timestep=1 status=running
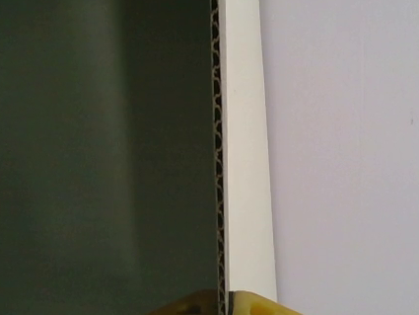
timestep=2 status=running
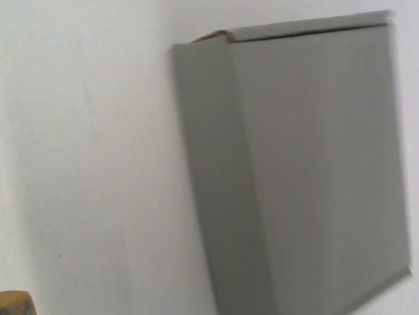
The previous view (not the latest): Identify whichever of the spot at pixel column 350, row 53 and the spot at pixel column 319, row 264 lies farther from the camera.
the spot at pixel column 319, row 264

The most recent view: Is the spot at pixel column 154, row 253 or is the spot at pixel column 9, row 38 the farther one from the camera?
the spot at pixel column 154, row 253

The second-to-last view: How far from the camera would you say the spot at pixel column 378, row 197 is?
0.477 meters

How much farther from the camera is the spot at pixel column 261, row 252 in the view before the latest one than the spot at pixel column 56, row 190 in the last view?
0.337 meters

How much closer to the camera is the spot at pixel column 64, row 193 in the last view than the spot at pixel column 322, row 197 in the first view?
0.344 meters

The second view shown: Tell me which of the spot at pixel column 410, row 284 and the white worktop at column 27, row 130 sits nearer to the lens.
the white worktop at column 27, row 130

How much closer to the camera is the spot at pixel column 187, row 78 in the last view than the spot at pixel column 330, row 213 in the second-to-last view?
0.334 meters

